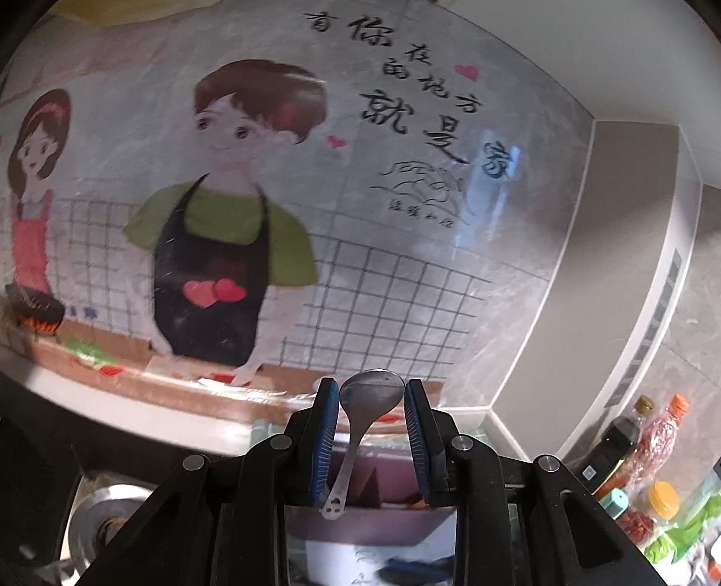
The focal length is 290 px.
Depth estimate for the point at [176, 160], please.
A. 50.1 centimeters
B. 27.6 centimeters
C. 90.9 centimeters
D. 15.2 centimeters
B
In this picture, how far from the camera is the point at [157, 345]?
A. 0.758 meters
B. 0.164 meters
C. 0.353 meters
C
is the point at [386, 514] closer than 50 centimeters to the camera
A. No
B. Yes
B
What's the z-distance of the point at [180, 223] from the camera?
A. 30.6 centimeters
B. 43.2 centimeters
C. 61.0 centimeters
A
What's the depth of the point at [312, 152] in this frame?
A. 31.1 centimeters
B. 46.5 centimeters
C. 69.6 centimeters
A
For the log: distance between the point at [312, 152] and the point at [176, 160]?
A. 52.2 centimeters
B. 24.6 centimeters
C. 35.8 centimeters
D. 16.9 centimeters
D
